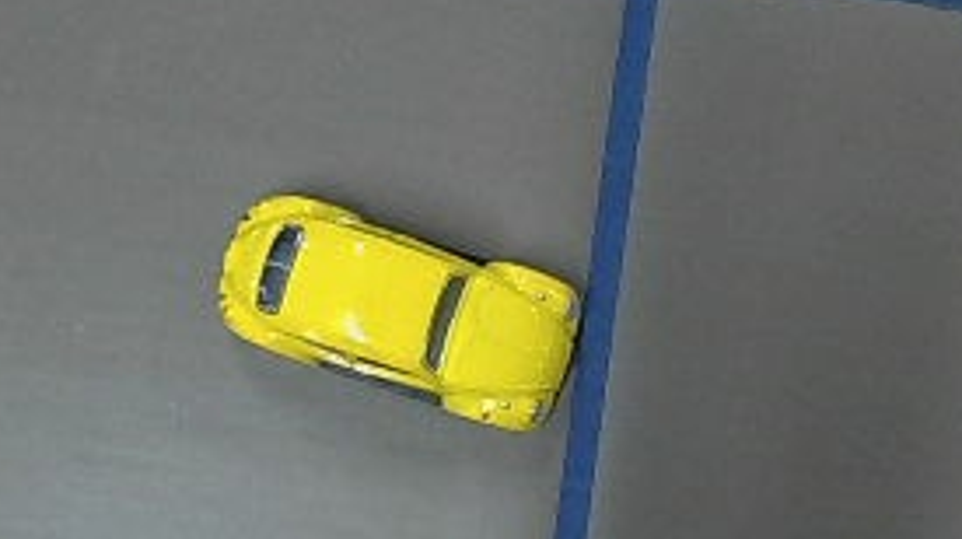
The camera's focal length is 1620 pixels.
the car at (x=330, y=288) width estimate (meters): 0.043
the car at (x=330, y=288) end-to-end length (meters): 0.105
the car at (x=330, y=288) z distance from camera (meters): 0.467
